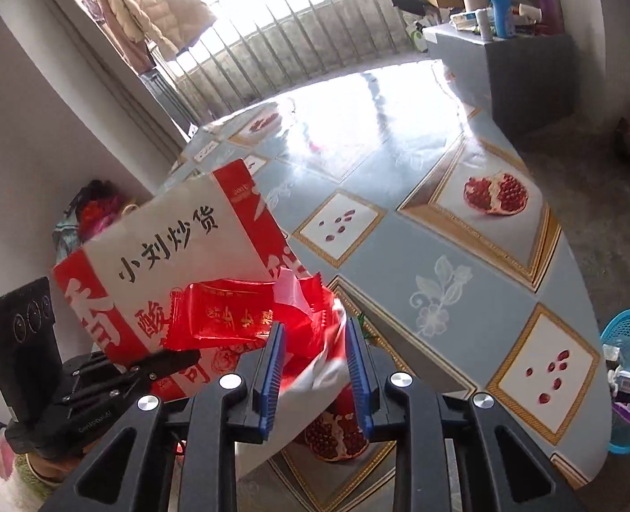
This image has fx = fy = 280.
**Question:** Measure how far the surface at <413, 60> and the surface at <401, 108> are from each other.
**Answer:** Estimated: 179.1 cm.

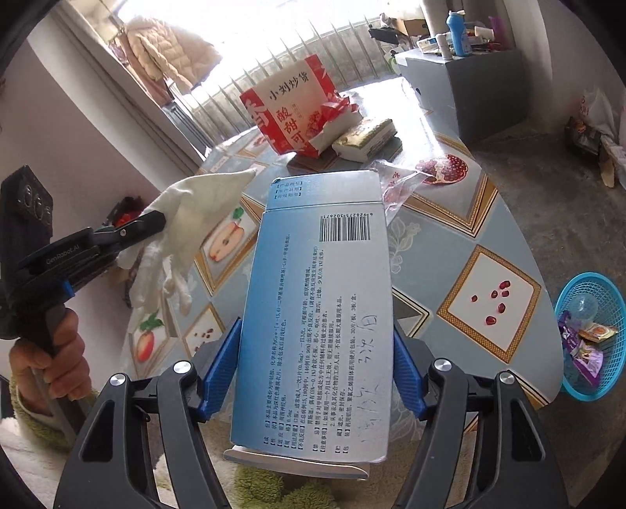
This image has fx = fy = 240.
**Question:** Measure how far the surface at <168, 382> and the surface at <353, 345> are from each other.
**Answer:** Estimated: 7.3 cm.

